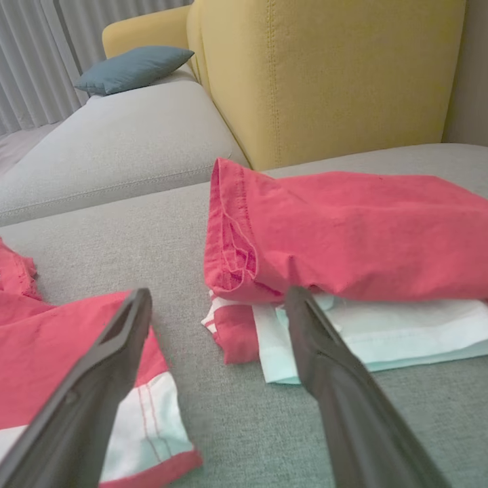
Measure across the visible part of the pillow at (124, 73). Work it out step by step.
Physical size: about 53.1 cm
Edges: (82, 90), (185, 49)
Apparent size = sqrt((185 - 82)^2 + (90 - 49)^2) = 111 px
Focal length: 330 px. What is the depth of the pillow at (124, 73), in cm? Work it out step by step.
Depth = focal length * physical size / apparent size = 330 * 53.1 / 111 = 157.9 cm
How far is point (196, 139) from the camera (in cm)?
66.9
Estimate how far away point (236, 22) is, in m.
0.54
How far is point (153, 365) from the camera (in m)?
0.18
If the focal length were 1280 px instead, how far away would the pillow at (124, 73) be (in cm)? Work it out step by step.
Depth = focal length * physical size / apparent size = 1280 * 53.1 / 111 = 612.3 cm
